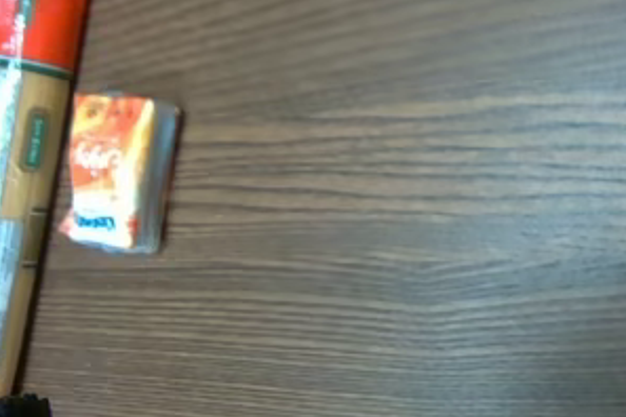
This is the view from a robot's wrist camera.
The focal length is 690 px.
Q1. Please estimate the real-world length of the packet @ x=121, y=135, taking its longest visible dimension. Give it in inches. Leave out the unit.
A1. 3.0

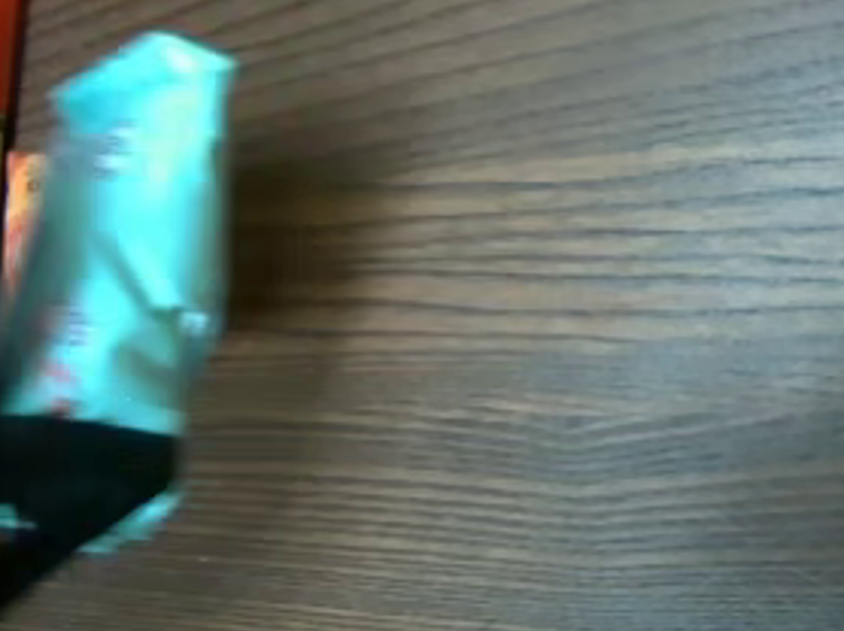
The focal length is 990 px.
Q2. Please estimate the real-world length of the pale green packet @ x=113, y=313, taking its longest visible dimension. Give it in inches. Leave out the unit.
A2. 3.4

